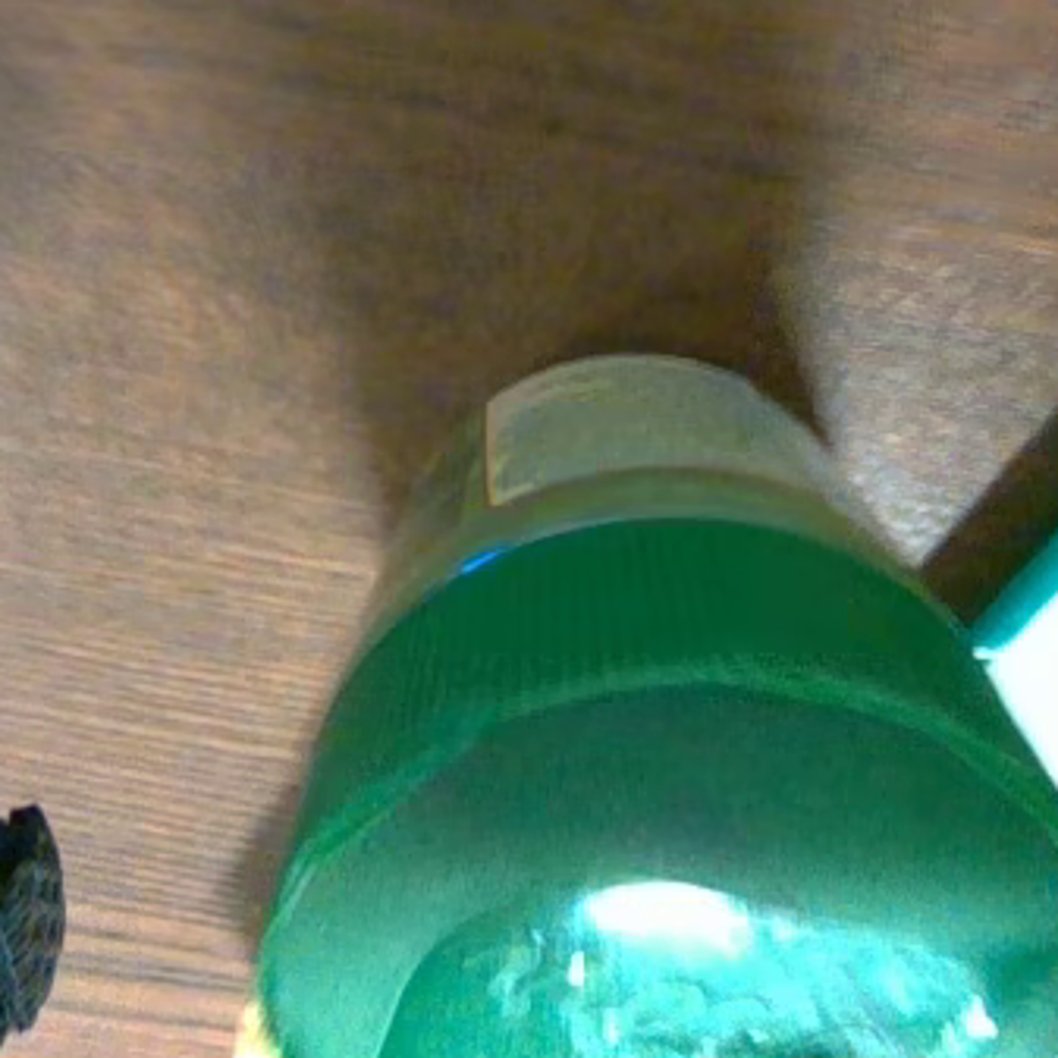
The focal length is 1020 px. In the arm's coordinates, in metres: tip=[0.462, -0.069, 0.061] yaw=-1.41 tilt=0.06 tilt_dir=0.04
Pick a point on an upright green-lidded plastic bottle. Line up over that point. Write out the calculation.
Upright green-lidded plastic bottle: at (676, 733)
Spot straight below the gripper: (535, 885)
Offset right in the picture ≈ 0.010 m
Offset up in the picture ≈ 0.028 m
Picture right, in the arm's axes = (cos(yaw), sin(yaw)) = (cos(-1.41), sin(-1.41)) = (0.160, -0.987)
Picture up, in the arm's axes = (-sin(yaw), cos(yaw)) = (0.987, 0.160)
Move = offset right * picture right + offset up * picture up = 0.010 * (0.160, -0.987) + 0.028 * (0.987, 0.160) = (0.029, -0.005) m
Target = tip + move = (0.462, -0.069) + (0.029, -0.005) = (0.491, -0.074) m
Length of the move = sqrt(0.029^2 + (-0.005)^2) = 0.029 m
Lined up before moving (within 0.02 m)? 0.029 >= 0.02, so no
